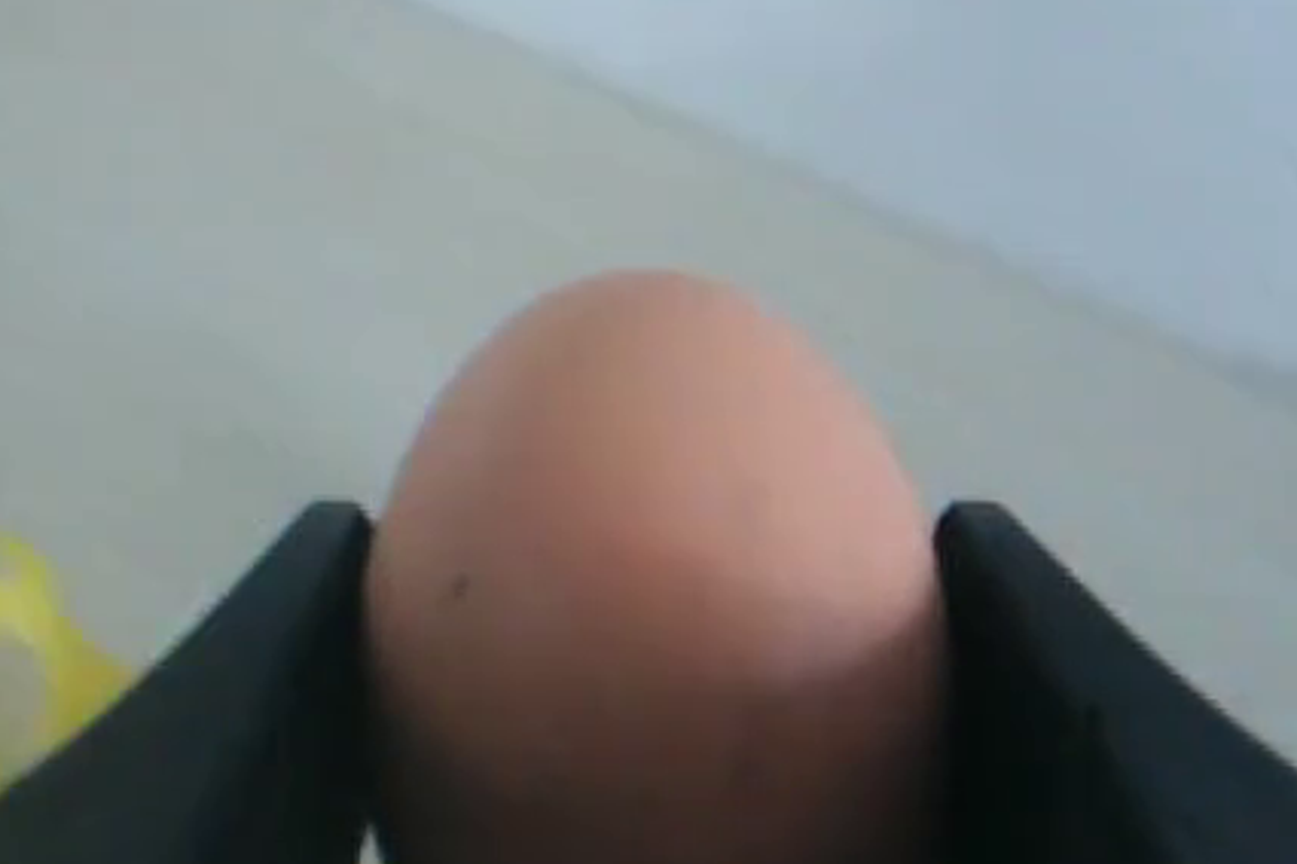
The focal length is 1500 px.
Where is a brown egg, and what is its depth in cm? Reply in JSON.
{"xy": [657, 639], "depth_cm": 9.1}
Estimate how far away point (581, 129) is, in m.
0.50
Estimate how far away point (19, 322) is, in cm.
40.7
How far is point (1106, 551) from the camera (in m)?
0.38
